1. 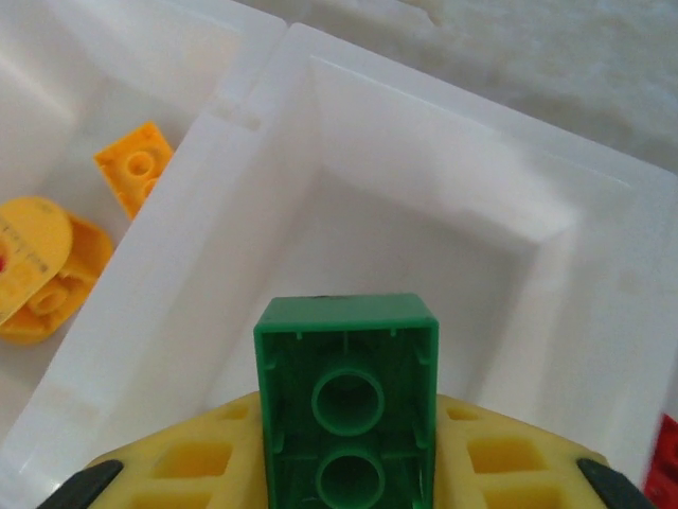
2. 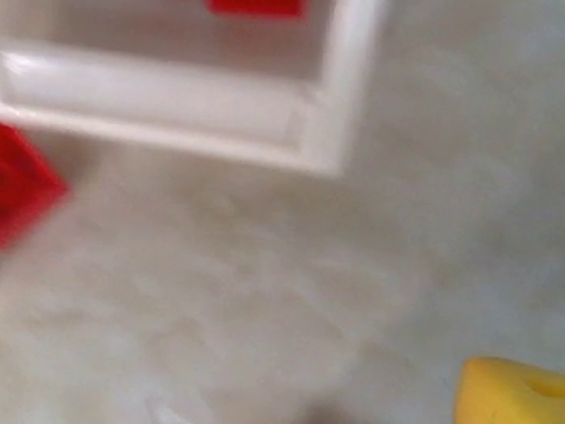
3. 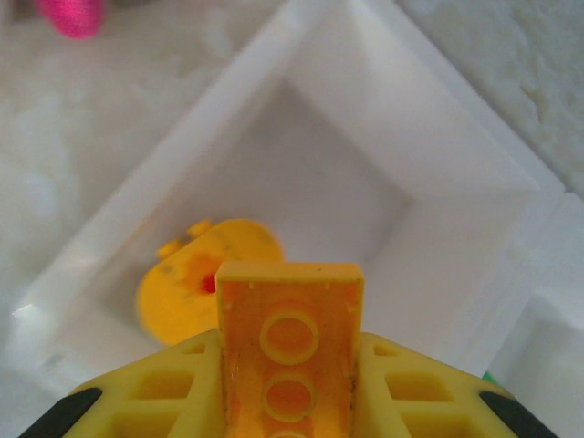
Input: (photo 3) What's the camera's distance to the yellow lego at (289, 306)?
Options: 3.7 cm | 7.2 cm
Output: 7.2 cm
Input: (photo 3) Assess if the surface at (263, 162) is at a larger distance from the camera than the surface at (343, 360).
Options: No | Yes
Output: Yes
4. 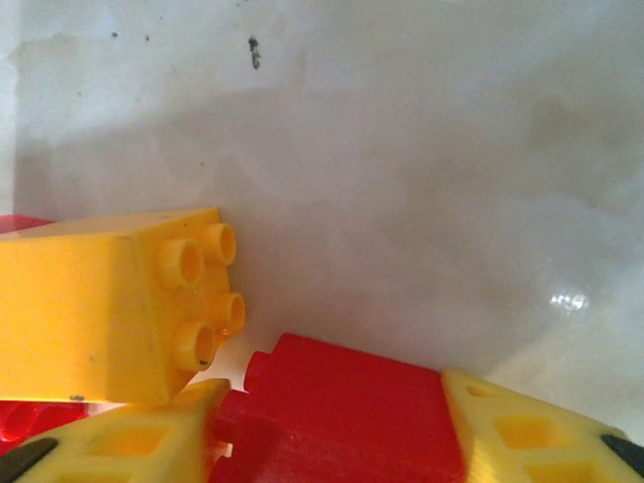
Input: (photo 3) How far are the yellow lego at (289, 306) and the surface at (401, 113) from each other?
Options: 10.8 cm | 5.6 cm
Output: 10.8 cm
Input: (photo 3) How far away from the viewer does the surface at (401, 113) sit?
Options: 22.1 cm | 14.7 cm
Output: 14.7 cm
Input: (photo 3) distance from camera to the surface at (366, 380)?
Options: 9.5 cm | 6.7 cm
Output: 6.7 cm
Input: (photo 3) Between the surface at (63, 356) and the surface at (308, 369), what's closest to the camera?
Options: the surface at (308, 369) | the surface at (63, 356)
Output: the surface at (308, 369)
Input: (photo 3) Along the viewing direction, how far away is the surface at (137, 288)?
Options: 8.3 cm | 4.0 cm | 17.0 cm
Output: 17.0 cm
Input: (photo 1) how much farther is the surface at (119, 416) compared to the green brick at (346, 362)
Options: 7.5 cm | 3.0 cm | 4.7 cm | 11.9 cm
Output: 3.0 cm
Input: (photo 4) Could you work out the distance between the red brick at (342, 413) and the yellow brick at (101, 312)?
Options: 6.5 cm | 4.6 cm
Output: 4.6 cm
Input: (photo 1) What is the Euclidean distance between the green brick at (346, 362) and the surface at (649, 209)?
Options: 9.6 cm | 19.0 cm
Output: 9.6 cm
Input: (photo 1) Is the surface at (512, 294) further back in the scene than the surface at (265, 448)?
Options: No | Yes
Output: Yes
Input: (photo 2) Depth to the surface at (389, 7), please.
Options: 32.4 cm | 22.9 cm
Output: 22.9 cm
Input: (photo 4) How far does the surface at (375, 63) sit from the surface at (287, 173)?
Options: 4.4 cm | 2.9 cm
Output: 2.9 cm
